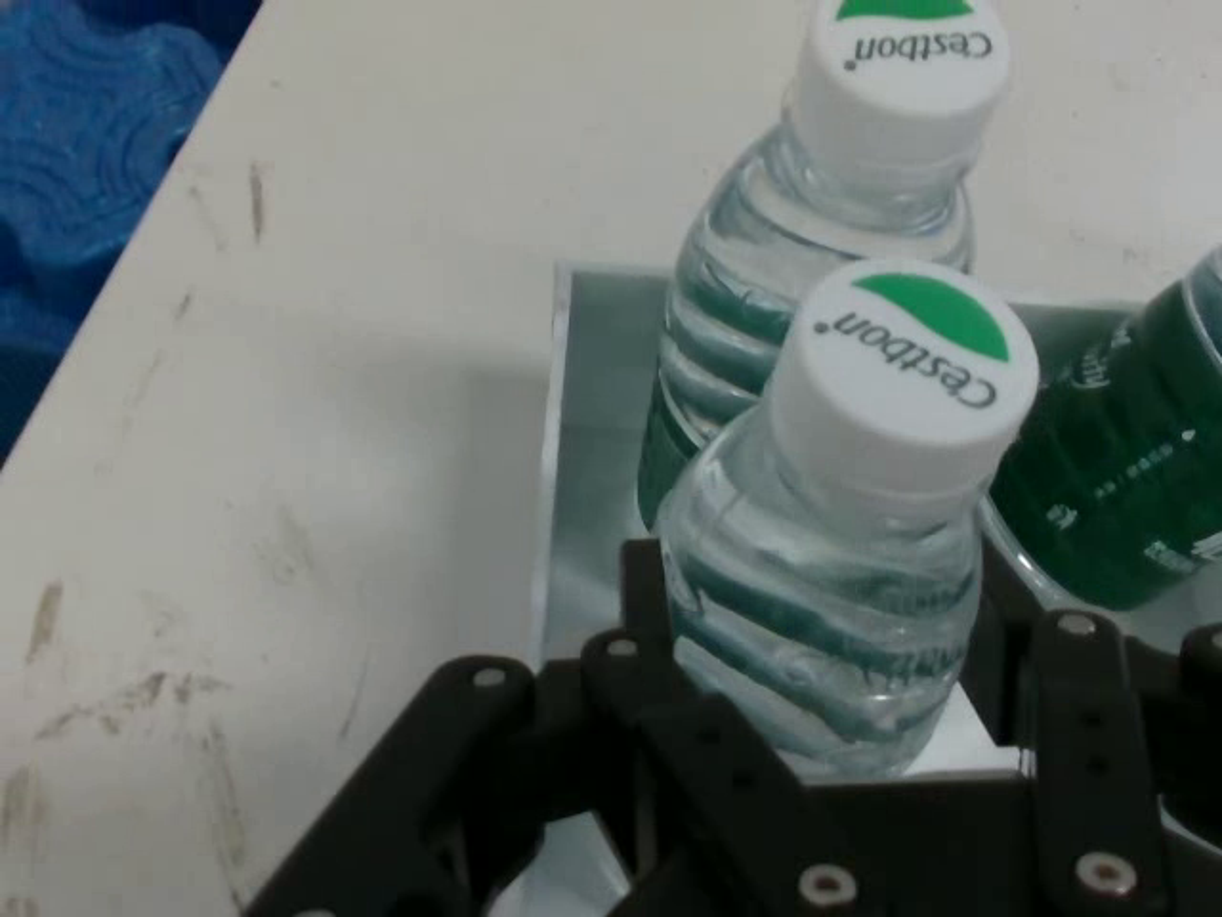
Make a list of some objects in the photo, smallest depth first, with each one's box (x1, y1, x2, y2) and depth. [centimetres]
- green can: [991, 248, 1222, 611]; 26.8 cm
- clear plastic tray: [519, 267, 1128, 917]; 30.6 cm
- blue plastic object: [0, 0, 221, 321]; 44.9 cm

